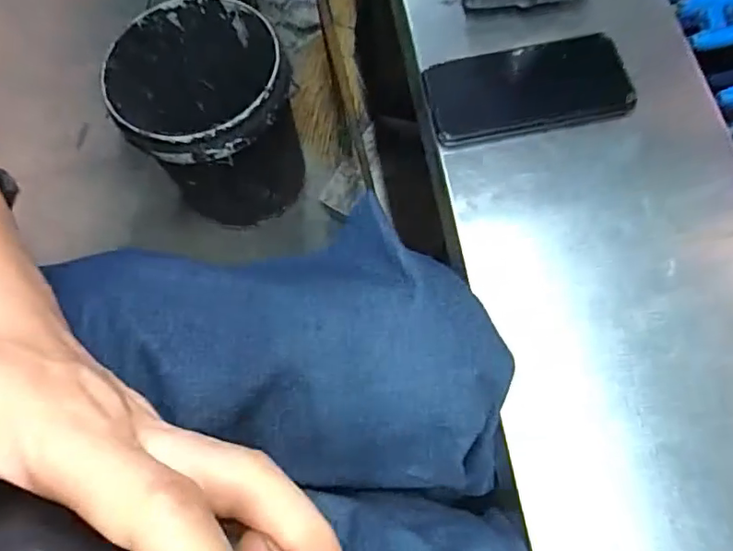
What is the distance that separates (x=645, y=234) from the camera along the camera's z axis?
42.0 centimetres

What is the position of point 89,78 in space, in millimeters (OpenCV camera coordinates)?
(-666, -473, 1327)

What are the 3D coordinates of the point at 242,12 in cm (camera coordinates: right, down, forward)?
(-23.3, -49.2, 103.4)

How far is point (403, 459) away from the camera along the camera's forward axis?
1.127 feet

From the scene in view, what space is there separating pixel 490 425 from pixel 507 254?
12.8 centimetres

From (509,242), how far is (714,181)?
17.4 centimetres

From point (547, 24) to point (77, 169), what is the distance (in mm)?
1252

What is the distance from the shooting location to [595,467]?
36.3 cm

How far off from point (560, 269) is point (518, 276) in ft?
0.103

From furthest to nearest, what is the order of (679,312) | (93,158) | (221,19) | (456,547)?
1. (93,158)
2. (221,19)
3. (679,312)
4. (456,547)

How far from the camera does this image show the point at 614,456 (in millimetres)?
364

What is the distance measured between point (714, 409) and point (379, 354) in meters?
0.238

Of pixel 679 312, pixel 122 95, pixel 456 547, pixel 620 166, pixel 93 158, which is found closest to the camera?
pixel 456 547

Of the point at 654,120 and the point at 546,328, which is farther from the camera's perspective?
the point at 654,120

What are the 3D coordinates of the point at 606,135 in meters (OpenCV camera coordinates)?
(0.195, -0.114, 0.450)

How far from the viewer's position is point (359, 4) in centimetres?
121.7

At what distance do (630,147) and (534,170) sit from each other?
0.081 metres

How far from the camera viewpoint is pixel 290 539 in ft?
0.536

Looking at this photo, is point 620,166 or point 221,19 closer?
point 620,166

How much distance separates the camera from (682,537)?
0.344m

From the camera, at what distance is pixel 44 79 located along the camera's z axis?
52.26 inches

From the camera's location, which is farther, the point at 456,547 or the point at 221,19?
the point at 221,19

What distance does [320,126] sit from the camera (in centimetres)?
139.3
